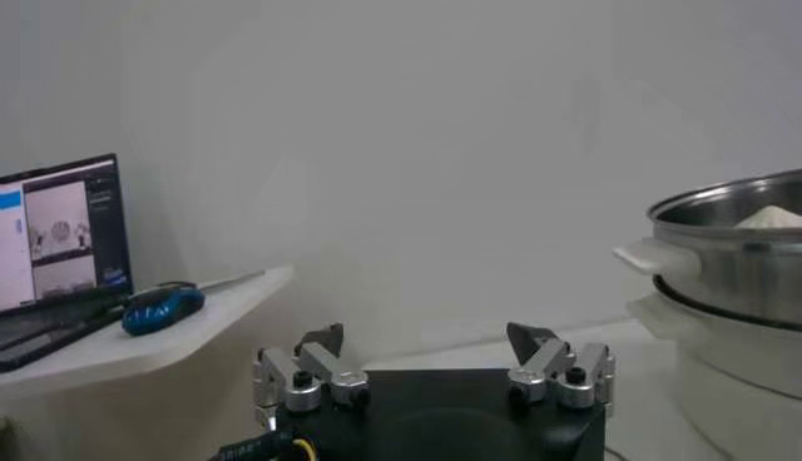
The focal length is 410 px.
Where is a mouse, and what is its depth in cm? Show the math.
Location: (157, 307)
Opposite edges: (122, 323), (199, 291)
Span in pixels = √((199 - 122)² + (323 - 291)²) = 83 px
Real span ≈ 8.3 cm
Depth = focal length · real span / span in pixels = 410 · 8.3 / 83 = 41.0 cm
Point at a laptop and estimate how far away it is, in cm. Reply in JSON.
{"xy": [65, 266], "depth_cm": 66.3}
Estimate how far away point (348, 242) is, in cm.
72.6
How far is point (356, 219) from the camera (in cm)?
71.8
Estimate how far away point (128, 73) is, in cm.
72.6
